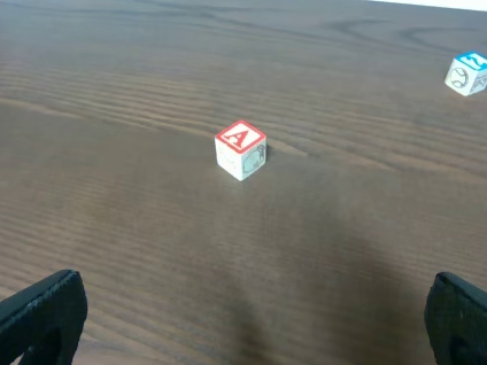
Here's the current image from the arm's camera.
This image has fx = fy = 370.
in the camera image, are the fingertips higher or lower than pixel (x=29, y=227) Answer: lower
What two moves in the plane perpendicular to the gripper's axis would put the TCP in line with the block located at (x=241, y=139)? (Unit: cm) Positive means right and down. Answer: -0.9, 4.1
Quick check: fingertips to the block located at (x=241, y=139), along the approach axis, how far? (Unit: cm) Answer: 19.5
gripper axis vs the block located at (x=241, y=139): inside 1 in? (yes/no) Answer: no
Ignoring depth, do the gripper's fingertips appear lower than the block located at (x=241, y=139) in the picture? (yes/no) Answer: yes
